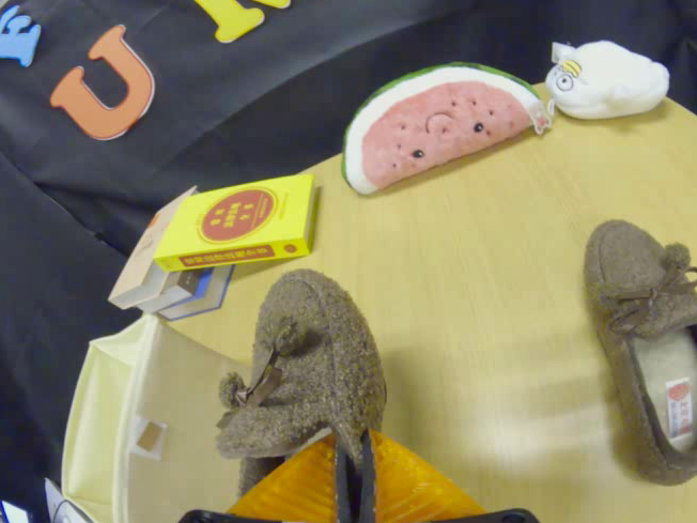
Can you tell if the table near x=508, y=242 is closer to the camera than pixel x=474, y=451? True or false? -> false
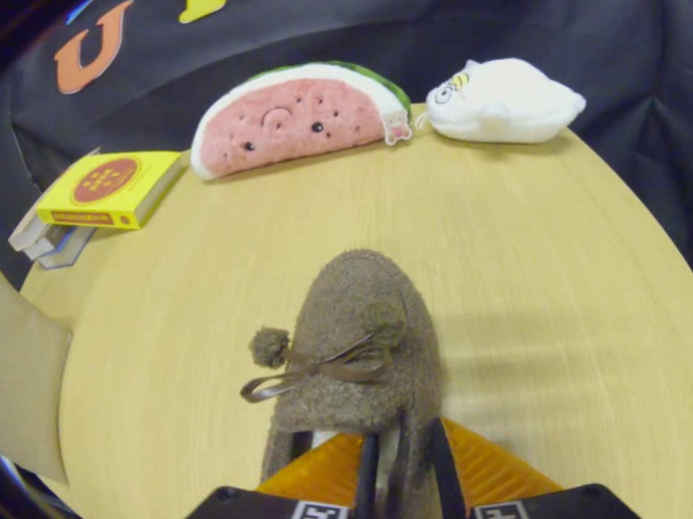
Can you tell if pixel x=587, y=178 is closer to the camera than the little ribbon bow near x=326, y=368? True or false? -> false
